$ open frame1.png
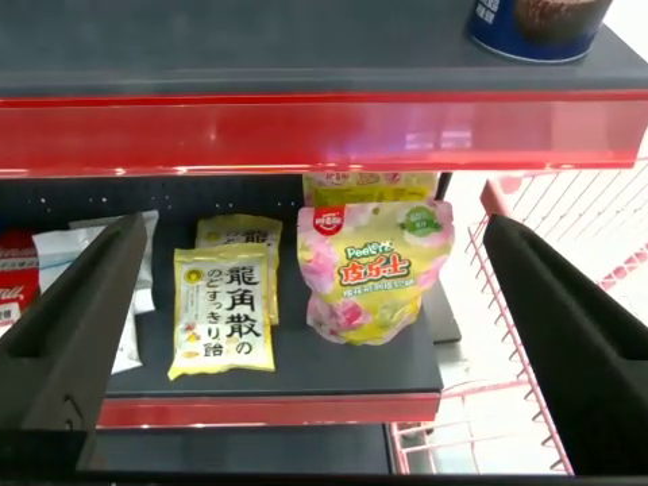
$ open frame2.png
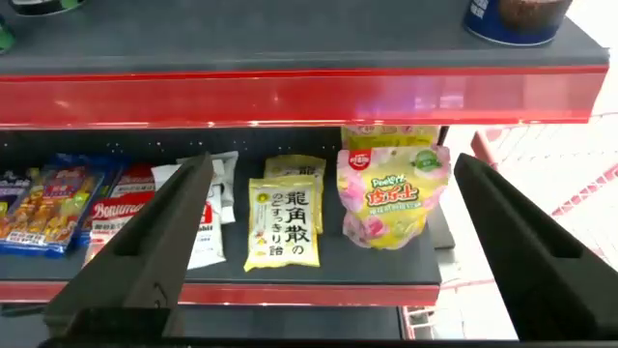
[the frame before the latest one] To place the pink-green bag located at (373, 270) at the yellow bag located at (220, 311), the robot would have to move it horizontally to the left in the image.
